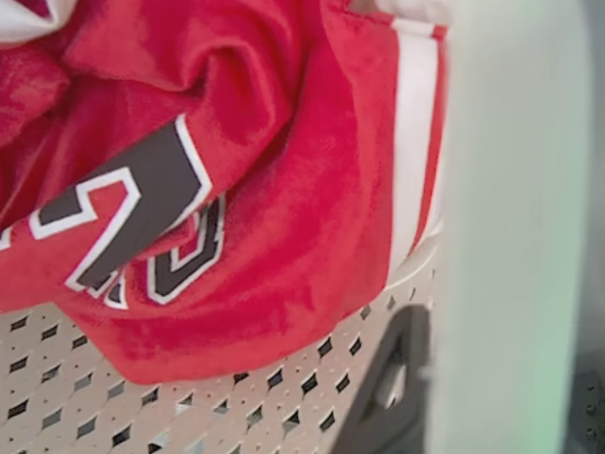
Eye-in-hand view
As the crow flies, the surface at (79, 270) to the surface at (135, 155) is 3.8 cm.
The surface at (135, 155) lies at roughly 19.3 cm from the camera.
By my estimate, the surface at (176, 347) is 21.1 cm from the camera.
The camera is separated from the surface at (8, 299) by 21.0 cm.
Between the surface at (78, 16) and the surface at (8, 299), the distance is 8.5 cm.
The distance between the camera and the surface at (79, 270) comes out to 20.2 cm.
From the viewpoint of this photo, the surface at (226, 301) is 20.5 cm away.
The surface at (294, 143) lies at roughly 19.8 cm from the camera.
